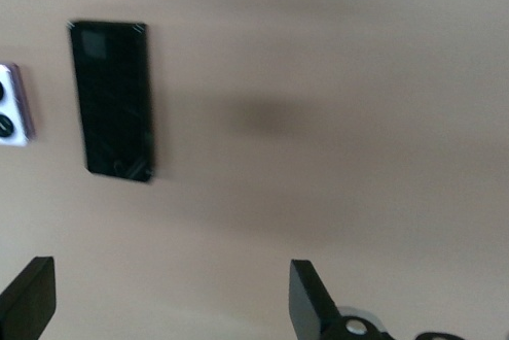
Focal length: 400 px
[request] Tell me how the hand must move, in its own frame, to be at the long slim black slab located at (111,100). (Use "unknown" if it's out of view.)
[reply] 70 mm left, 59 mm up, 207 mm forward
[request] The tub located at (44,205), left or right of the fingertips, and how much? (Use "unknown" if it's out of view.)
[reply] unknown
